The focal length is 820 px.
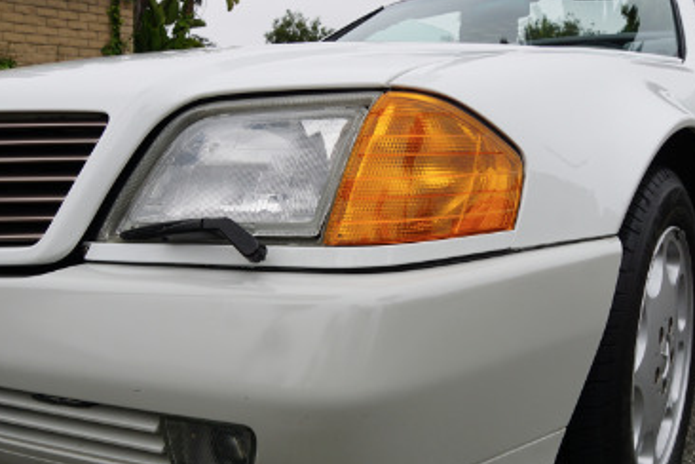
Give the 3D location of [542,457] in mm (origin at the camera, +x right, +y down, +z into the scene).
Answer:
(320, 369, 1317)

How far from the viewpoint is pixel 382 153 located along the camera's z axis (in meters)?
1.16

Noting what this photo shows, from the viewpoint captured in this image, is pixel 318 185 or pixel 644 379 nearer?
pixel 318 185

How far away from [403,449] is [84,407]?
47cm

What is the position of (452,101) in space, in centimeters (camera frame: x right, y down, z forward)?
(16, -19, 121)

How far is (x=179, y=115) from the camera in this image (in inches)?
50.0

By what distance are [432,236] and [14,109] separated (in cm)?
73

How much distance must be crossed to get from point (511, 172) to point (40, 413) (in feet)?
2.61

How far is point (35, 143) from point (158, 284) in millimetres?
387

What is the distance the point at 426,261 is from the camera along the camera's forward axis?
1114mm

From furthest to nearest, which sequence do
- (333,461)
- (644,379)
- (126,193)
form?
1. (644,379)
2. (126,193)
3. (333,461)

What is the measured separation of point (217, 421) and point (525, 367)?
0.46m

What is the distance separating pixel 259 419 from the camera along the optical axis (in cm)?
106

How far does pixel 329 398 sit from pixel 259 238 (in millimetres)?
246

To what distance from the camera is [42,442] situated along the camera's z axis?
4.07 feet

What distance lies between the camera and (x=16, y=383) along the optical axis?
3.95 feet

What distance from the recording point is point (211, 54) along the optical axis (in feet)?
5.31

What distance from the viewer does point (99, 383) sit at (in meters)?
1.13

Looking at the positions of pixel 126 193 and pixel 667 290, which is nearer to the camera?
pixel 126 193

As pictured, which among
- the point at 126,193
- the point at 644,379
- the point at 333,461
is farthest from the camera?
the point at 644,379

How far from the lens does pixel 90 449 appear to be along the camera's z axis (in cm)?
121

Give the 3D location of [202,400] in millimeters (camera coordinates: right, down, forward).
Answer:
(-190, 221, 1073)

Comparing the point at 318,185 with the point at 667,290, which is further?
the point at 667,290
